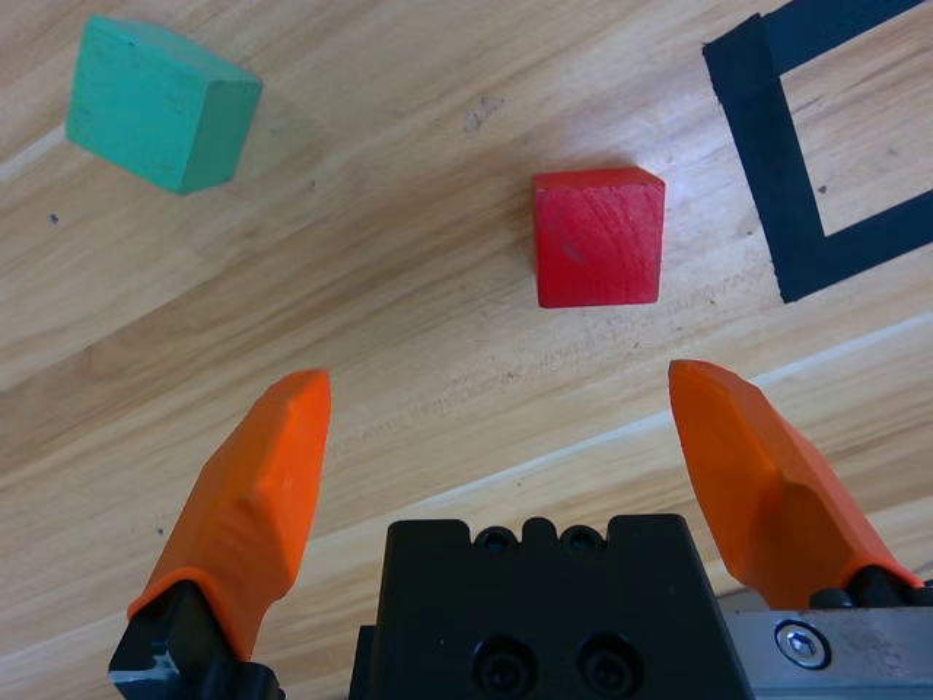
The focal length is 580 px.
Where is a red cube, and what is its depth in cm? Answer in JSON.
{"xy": [596, 236], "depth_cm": 18.4}
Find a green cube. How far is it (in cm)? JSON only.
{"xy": [156, 102], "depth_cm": 17.9}
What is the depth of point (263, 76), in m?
0.211
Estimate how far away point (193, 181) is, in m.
0.196
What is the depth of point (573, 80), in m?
0.203
